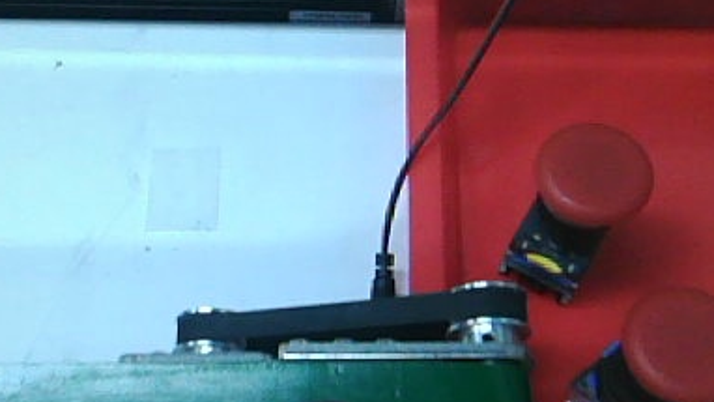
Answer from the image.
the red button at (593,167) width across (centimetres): 4
